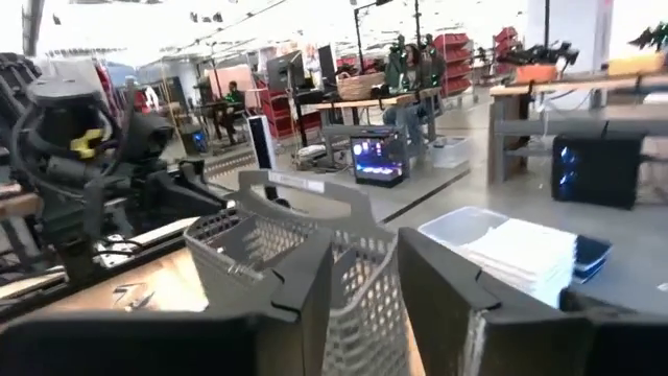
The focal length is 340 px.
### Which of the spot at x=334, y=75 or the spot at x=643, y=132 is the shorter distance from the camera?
spot at x=643, y=132

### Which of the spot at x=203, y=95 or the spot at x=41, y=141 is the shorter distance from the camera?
spot at x=41, y=141

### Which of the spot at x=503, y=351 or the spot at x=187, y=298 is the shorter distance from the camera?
spot at x=503, y=351

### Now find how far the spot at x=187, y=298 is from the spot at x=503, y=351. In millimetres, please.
594

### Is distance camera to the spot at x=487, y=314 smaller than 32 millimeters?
No

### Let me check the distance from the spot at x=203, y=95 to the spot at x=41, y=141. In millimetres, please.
4928

